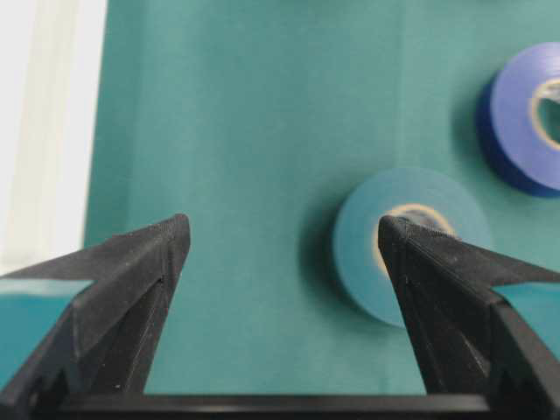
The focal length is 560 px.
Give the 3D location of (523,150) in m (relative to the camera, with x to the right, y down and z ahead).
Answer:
(0.116, -0.026, 0.254)

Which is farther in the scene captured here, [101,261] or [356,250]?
[356,250]

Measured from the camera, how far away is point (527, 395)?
86 mm

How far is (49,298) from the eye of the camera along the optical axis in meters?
0.095

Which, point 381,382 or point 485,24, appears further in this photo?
point 485,24

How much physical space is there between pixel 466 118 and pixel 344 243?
96 mm

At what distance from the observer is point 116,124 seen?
251mm

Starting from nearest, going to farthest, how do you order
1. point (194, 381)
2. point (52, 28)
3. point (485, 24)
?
point (194, 381) → point (52, 28) → point (485, 24)

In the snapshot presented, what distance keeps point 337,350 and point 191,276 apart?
71mm

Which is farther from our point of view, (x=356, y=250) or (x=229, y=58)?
(x=229, y=58)

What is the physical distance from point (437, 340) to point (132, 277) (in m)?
0.071

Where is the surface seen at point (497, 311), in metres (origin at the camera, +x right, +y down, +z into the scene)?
(0.039, 0.018, 0.094)

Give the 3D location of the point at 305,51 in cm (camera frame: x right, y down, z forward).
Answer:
(1.7, -7.5, 27.0)

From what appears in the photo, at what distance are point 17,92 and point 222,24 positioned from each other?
9.9 centimetres

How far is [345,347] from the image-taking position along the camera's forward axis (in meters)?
0.243

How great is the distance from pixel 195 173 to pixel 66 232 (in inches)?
2.65

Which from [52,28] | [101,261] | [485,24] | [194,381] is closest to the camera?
[101,261]

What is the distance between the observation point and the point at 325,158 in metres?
0.260

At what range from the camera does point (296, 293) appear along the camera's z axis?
0.806 feet

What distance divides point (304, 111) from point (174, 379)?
134 millimetres

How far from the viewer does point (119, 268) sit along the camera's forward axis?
0.113m

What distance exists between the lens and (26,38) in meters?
0.253

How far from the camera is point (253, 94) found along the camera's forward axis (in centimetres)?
26.2
